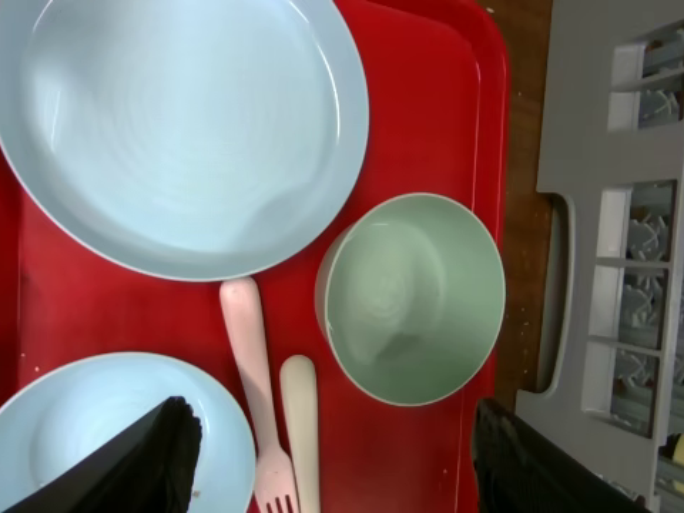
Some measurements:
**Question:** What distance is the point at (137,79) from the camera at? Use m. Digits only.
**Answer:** 0.235

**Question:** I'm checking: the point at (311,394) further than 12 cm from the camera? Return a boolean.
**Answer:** True

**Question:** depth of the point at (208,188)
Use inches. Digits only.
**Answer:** 9.9

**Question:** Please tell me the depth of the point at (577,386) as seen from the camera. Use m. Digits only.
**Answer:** 0.313

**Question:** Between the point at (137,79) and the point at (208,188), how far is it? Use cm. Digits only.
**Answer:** 6.5

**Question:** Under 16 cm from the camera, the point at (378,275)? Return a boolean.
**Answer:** False

